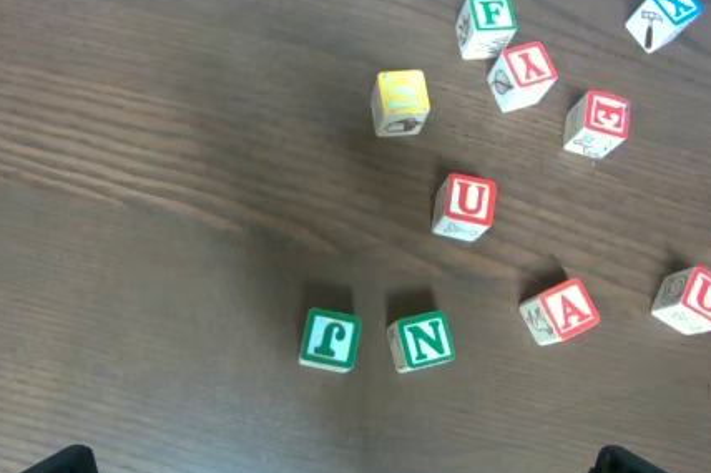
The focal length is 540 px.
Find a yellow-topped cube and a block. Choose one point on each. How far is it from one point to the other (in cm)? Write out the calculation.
Yellow-topped cube: at (399, 103), depth ≈ 34.6 cm
Block: at (695, 296), depth ≈ 33.2 cm
Difference across the image ≈ 22.0 cm
Depth difference = 34.6 - 33.2 = 1.4 cm
Straight-line distance = sqrt(difference across the image^2 + depth difference^2) = sqrt(22.0^2 + 1.4^2) = 22.0 cm
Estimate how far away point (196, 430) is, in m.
0.315
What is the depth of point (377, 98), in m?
0.355
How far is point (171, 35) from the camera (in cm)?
37.5
